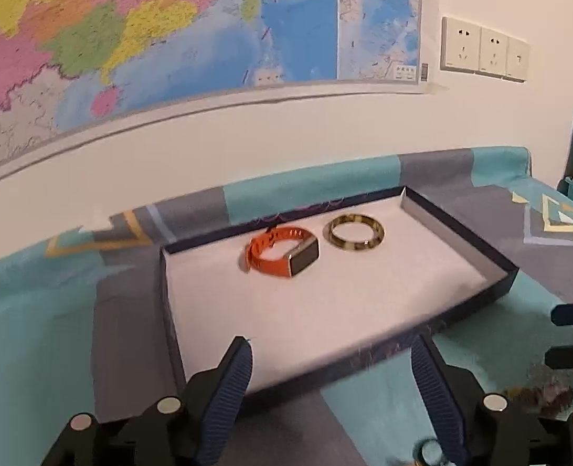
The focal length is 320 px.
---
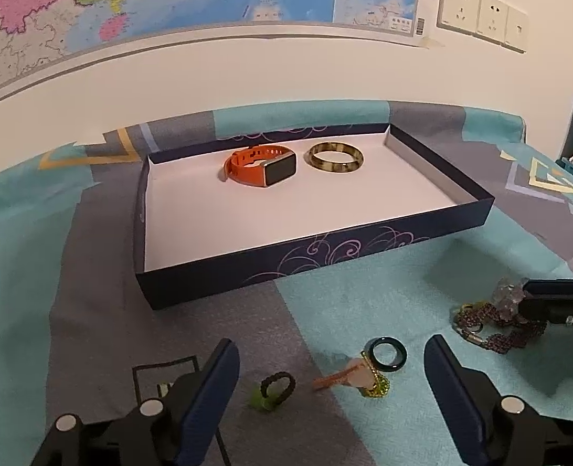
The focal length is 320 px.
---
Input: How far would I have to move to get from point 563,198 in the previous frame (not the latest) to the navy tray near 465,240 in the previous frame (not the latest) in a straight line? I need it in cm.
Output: 32.1 cm
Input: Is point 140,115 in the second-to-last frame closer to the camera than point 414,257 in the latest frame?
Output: nope
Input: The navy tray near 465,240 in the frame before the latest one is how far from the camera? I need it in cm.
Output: 30.4 cm
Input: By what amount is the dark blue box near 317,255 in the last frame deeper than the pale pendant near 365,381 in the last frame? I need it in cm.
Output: 6.9 cm
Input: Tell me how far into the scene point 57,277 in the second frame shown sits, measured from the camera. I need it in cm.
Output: 21.5 cm
